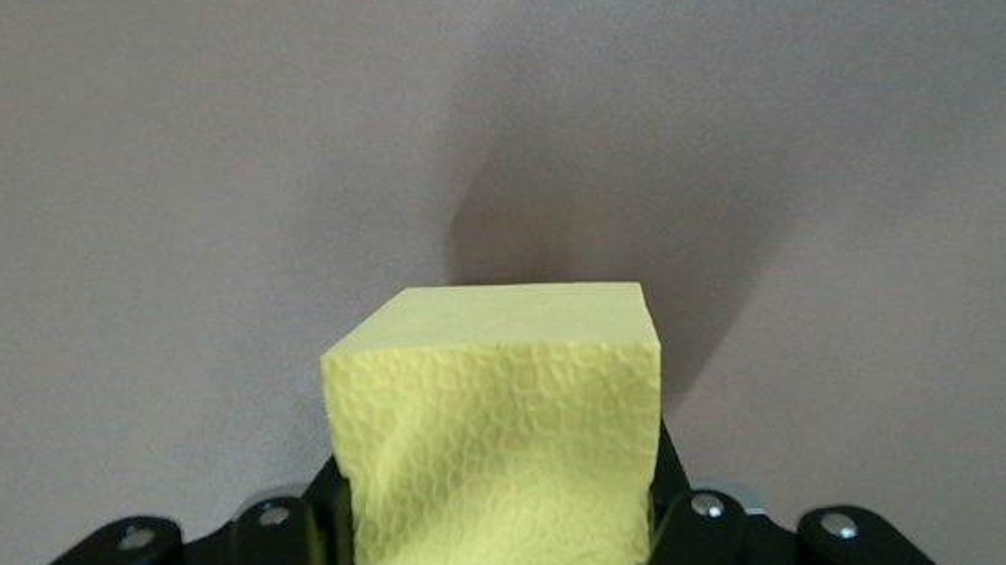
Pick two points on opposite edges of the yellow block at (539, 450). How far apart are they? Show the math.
True span ~ 5.5 cm
Edge pixels: (335, 450), (655, 450)
Apparent span = 655 - 335 = 320 px
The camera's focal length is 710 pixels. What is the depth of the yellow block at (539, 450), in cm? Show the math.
Depth = focal length * true span / apparent span = 710 * 5.5 / 320 = 12.2 cm
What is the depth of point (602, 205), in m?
0.197
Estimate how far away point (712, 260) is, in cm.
19.8
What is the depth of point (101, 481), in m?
0.218
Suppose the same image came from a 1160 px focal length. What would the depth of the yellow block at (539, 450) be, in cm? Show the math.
Depth = focal length * true span / apparent span = 1160 * 5.5 / 320 = 19.9 cm
